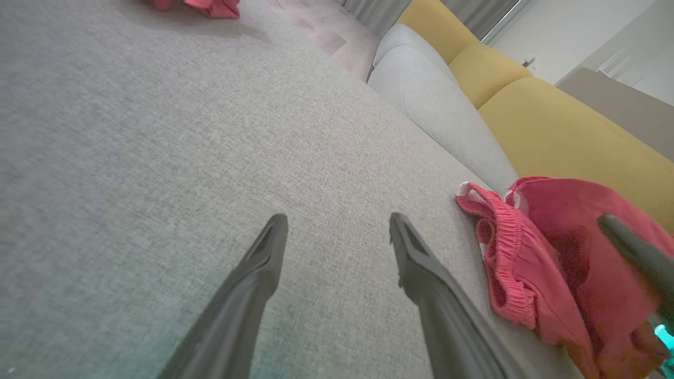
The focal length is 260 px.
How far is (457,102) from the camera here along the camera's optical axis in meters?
0.921

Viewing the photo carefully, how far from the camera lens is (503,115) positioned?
1272 millimetres

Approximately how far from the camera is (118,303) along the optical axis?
8.4cm

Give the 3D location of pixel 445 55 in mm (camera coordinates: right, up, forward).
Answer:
(1023, 1401, 2408)

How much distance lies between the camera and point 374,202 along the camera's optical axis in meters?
0.185

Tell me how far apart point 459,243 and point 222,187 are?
19.2 cm

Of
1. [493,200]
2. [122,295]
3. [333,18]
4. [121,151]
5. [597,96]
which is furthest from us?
[333,18]

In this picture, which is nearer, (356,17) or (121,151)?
(121,151)

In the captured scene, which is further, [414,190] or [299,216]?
[414,190]

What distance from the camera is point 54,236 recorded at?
85mm

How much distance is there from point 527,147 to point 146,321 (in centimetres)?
125.4

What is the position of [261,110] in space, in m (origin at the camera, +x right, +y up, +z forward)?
(-0.052, 0.063, 0.175)

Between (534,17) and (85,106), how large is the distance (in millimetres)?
3294

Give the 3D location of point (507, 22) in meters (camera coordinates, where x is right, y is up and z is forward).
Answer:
(1.817, 1.929, 2.648)

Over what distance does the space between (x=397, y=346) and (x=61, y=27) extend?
0.801ft

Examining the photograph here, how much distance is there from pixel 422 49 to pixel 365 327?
5.965ft

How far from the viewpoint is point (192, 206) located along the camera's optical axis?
0.382ft

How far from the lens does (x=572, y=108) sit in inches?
37.76

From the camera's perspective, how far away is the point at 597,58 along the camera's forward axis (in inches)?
54.90

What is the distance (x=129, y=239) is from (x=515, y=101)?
160.0 centimetres

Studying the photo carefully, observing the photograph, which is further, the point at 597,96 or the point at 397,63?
the point at 597,96

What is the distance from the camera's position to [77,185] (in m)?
0.095

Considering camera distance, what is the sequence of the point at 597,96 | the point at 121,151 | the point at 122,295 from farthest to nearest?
the point at 597,96 → the point at 121,151 → the point at 122,295
